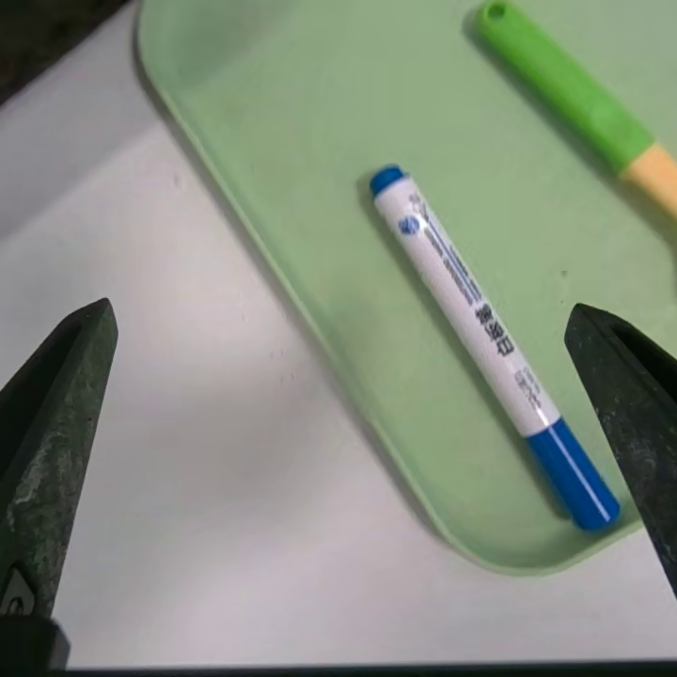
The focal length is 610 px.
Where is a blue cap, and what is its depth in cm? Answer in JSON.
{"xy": [574, 476], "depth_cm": 20.5}
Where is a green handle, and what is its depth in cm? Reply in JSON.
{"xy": [583, 100], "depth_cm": 20.7}
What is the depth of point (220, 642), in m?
0.240
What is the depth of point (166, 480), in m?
0.244
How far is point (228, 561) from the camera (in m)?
0.240
